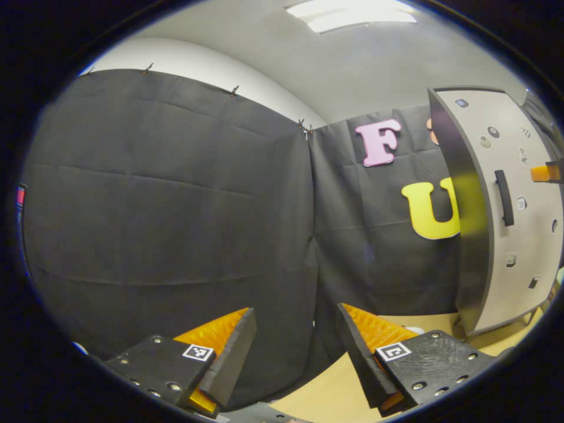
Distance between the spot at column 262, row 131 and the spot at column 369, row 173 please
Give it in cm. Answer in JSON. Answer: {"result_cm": 68.3}
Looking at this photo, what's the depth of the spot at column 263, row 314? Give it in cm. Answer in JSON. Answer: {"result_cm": 70.4}
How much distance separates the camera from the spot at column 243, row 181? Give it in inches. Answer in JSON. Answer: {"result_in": 32.7}
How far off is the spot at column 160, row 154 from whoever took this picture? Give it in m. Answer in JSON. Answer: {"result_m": 0.575}
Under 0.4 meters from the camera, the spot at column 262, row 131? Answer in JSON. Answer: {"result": false}
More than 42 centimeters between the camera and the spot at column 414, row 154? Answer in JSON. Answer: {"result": true}
